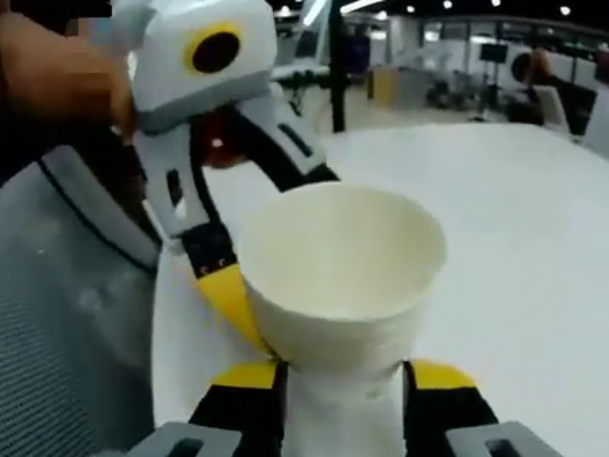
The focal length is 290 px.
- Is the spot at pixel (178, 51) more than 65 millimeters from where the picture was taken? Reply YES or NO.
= YES
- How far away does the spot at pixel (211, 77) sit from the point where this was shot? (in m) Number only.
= 0.113
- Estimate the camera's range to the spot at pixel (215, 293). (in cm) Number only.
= 11.6
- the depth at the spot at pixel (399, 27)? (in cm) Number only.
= 451.2
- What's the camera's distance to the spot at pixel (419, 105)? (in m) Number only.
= 4.829
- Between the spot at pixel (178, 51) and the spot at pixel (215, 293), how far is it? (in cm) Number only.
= 10.4
